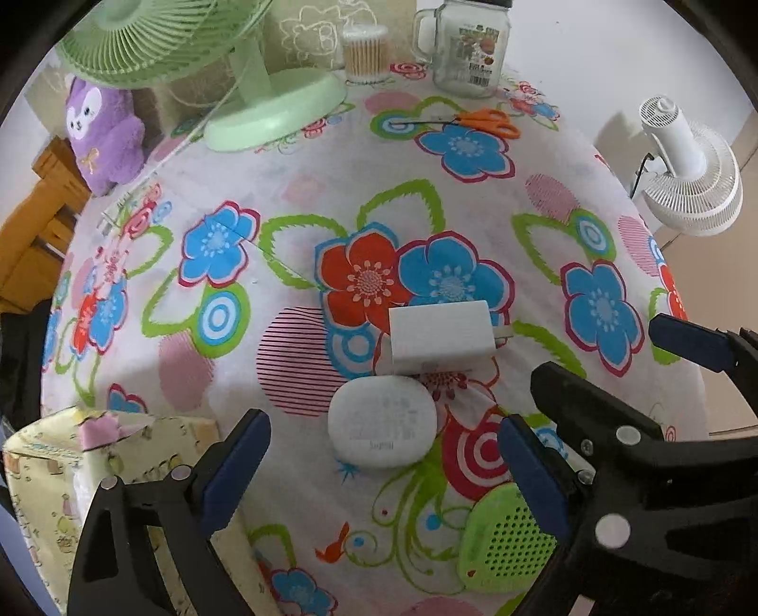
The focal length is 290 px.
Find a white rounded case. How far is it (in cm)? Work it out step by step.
Pixel: (382, 427)
Edges: (328, 422), (437, 422)
Apparent size = 437 - 328 = 109 px
Real size ≈ 5.1 cm
Depth = focal length × real size / apparent size = 290 × 5.1 / 109 = 13.6 cm
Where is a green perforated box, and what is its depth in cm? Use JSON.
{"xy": [507, 550], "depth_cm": 11.4}
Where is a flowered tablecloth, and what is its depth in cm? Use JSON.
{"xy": [294, 199], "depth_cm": 19.6}
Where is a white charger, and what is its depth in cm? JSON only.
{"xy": [443, 334], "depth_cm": 12.2}
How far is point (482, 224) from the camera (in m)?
0.182
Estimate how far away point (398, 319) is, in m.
0.125
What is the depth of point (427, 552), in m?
0.123
